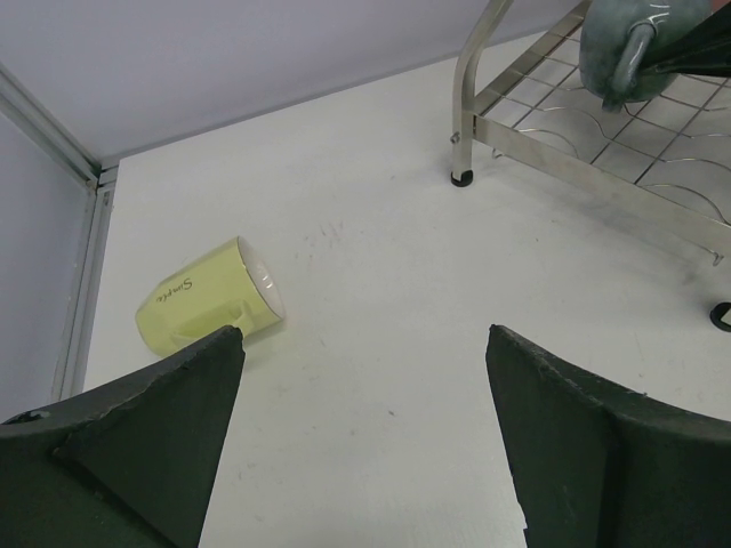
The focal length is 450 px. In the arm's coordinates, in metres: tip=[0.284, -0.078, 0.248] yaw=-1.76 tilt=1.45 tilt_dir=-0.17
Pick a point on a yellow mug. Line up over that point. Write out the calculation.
Yellow mug: pixel (226, 288)
Where the gripper would land: (420, 464)
Error right in the picture ≈ -0.145 m
Error up in the picture ≈ 0.127 m
Picture right, in the arm's axes = (cos(yaw), sin(yaw)) = (cos(-1.76), sin(-1.76)) = (-0.188, -0.982)
Picture up, in the arm's axes = (-sin(yaw), cos(yaw)) = (0.982, -0.188)
Move = error right · picture right + error up · picture up = -0.145 · (-0.188, -0.982) + 0.127 · (0.982, -0.188) = (0.152, 0.119) m
Target = tip + move = (0.284, -0.078) + (0.152, 0.119) = (0.436, 0.041) m
Length of the move = √(0.152² + 0.119²) = 0.193 m
Already lined up (within 0.02 m)? 0.193 ≥ 0.02, so no
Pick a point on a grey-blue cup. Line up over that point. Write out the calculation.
Grey-blue cup: pixel (623, 29)
Where the gripper would land: (420, 464)
Error right in the picture ≈ 0.195 m
Error up in the picture ≈ 0.306 m
Picture right, in the arm's axes = (cos(yaw), sin(yaw)) = (cos(-1.76), sin(-1.76)) = (-0.188, -0.982)
Picture up, in the arm's axes = (-sin(yaw), cos(yaw)) = (0.982, -0.188)
Move = error right · picture right + error up · picture up = 0.195 · (-0.188, -0.982) + 0.306 · (0.982, -0.188) = (0.264, -0.249) m
Target = tip + move = (0.284, -0.078) + (0.264, -0.249) = (0.548, -0.327) m
Length of the move = √(0.264² + (-0.249)²) = 0.363 m
Already lined up (within 0.02 m)? 0.363 ≥ 0.02, so no
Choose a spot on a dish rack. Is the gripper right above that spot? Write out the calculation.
Dish rack: pixel (656, 159)
Where the gripper would land: (420, 464)
Error right in the picture ≈ 0.248 m
Error up in the picture ≈ 0.270 m
Picture right, in the arm's axes = (cos(yaw), sin(yaw)) = (cos(-1.76), sin(-1.76)) = (-0.188, -0.982)
Picture up, in the arm's axes = (-sin(yaw), cos(yaw)) = (0.982, -0.188)
Move = error right · picture right + error up · picture up = 0.248 · (-0.188, -0.982) + 0.270 · (0.982, -0.188) = (0.219, -0.294) m
Target = tip + move = (0.284, -0.078) + (0.219, -0.294) = (0.503, -0.372) m
Length of the move = √(0.219² + (-0.294)²) = 0.367 m
Lined up (within 0.02 m)? 0.367 ≥ 0.02, so no
